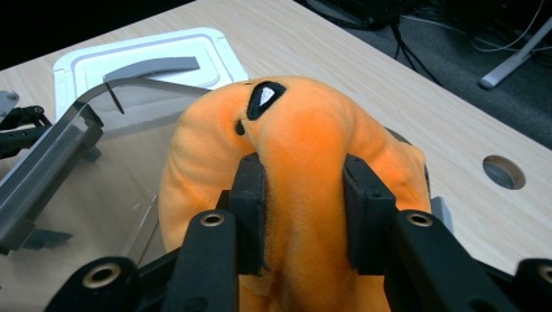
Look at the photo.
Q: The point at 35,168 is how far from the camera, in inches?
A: 6.7
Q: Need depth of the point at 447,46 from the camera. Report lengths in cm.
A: 161.9
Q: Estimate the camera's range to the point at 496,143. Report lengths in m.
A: 0.371
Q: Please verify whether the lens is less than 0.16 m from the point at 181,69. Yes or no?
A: no
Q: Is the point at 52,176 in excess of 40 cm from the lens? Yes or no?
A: no
